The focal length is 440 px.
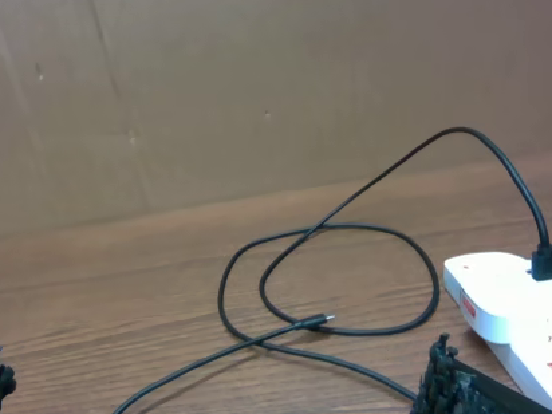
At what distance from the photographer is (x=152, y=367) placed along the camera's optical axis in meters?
0.348

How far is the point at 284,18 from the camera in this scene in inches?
21.54

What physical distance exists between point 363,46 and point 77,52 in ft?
1.214

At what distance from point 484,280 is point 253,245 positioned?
0.251 metres

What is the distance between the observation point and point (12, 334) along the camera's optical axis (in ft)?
1.348

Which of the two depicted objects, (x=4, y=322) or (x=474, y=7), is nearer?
(x=4, y=322)

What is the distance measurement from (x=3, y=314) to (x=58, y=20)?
14.61 inches

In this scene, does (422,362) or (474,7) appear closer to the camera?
(422,362)

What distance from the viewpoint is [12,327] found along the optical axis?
0.420 meters

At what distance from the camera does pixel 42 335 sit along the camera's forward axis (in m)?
0.403

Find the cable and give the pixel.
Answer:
(223, 283)

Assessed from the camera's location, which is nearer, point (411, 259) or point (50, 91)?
point (411, 259)

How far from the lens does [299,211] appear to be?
1.879ft

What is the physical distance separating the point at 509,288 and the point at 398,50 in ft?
1.197

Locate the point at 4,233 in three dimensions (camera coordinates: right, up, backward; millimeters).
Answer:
(-437, -43, -644)

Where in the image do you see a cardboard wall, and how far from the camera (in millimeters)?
[189,83], 571 millimeters

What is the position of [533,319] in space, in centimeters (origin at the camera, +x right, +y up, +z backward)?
(15.8, -7.0, -29.3)

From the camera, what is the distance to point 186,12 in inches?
21.10

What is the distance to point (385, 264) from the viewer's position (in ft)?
1.453
